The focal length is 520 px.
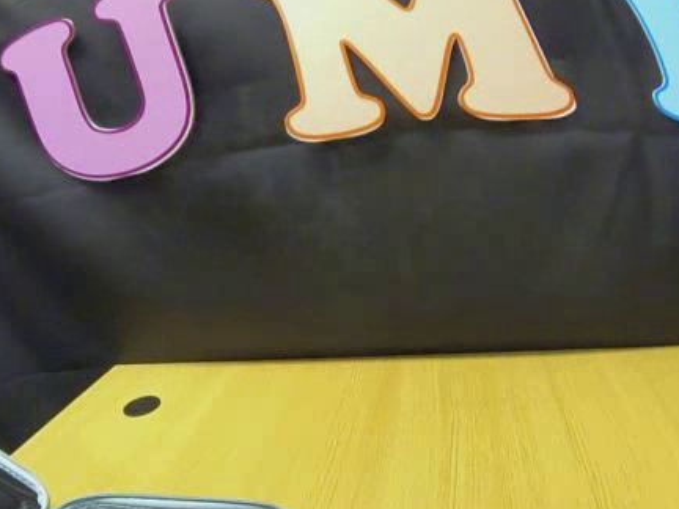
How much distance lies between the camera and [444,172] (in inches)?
25.25

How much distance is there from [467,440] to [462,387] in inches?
4.74

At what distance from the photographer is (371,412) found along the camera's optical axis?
0.573 meters

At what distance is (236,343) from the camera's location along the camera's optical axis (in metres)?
0.721

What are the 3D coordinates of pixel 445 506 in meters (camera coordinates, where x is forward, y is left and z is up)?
(0.396, -0.107, -0.249)

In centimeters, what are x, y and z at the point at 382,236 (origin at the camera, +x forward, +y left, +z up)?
(66.8, -5.8, 2.9)

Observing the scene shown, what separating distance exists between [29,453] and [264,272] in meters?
0.443

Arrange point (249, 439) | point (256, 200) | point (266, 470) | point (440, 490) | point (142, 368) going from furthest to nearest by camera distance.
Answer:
point (142, 368) > point (256, 200) > point (249, 439) > point (266, 470) > point (440, 490)

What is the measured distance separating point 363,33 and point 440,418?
55.2 centimetres

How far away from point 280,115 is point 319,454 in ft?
1.555

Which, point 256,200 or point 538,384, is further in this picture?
point 256,200

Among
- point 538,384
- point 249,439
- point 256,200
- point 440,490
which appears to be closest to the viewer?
point 440,490

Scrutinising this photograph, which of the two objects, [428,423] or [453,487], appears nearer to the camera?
[453,487]

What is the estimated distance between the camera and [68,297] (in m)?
0.721

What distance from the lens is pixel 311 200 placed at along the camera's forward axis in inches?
26.00

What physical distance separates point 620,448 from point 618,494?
79 millimetres

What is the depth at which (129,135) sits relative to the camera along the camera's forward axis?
0.647 meters

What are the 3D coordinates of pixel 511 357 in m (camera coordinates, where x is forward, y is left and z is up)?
(0.676, -0.250, -0.152)

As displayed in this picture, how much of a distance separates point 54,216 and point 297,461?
552mm

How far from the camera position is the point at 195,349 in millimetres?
731

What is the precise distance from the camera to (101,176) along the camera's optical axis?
0.666 metres

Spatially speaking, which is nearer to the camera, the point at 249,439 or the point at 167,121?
the point at 249,439

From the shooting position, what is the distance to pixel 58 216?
0.687m
